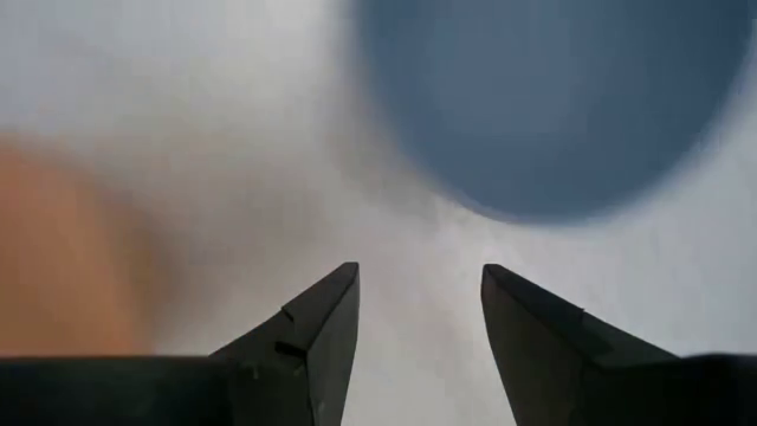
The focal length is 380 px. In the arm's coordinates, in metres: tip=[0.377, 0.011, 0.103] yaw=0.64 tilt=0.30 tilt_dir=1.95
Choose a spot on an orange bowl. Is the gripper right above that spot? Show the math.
Orange bowl: pixel (59, 237)
Going straight down, the gripper lands at: (387, 238)
Gap right in the picture ≈ -0.155 m
Gap up in the picture ≈ 0.003 m
Picture right, in the arm's axes = (cos(yaw), sin(yaw)) = (cos(0.64), sin(0.64)) = (0.802, 0.597)
Picture up, in the arm's axes = (-sin(yaw), cos(yaw)) = (-0.597, 0.802)
Move = gap right * picture right + gap up * picture up = -0.155 * (0.802, 0.597) + 0.003 * (-0.597, 0.802) = (-0.126, -0.090) m
Target = tip + move = (0.377, 0.011) + (-0.126, -0.090) = (0.251, -0.079) m
Distance to move = sqrt((-0.126)^2 + (-0.090)^2) = 0.155 m
Lined up (within 0.02 m)? 0.155 >= 0.02, so no
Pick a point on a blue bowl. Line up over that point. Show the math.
Blue bowl: pixel (556, 96)
Going straight down, the gripper lands at: (387, 238)
Gap right in the picture ≈ 0.076 m
Gap up in the picture ≈ 0.070 m
Picture right, in the arm's axes = (cos(yaw), sin(yaw)) = (cos(0.64), sin(0.64)) = (0.802, 0.597)
Picture up, in the arm's axes = (-sin(yaw), cos(yaw)) = (-0.597, 0.802)
Move = gap right * picture right + gap up * picture up = 0.076 * (0.802, 0.597) + 0.070 * (-0.597, 0.802) = (0.019, 0.102) m
Target = tip + move = (0.377, 0.011) + (0.019, 0.102) = (0.396, 0.113) m
Distance to move = sqrt(0.019^2 + 0.102^2) = 0.104 m
Lined up already (within 0.02 m)? 0.104 >= 0.02, so no
